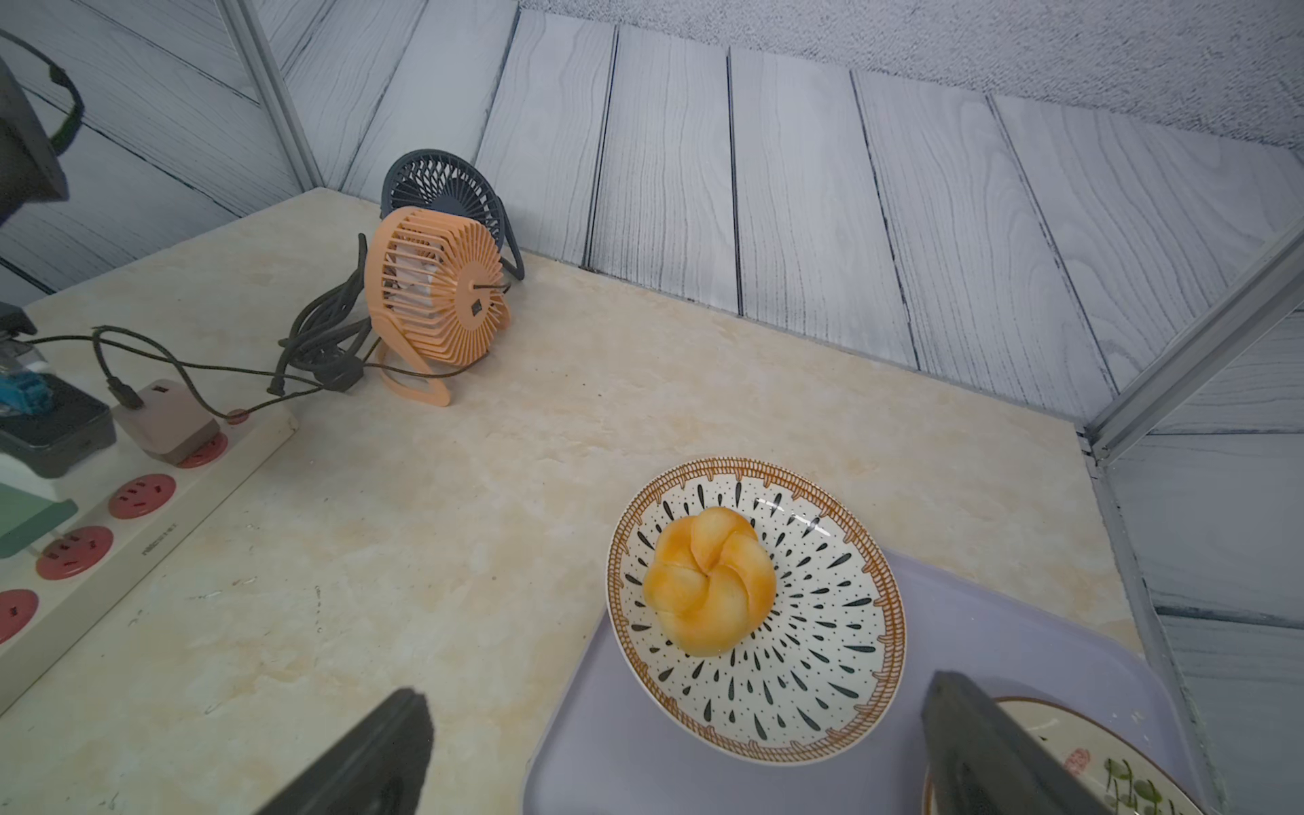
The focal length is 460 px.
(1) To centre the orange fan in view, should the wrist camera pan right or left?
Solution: left
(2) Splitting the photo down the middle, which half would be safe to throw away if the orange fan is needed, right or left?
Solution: right
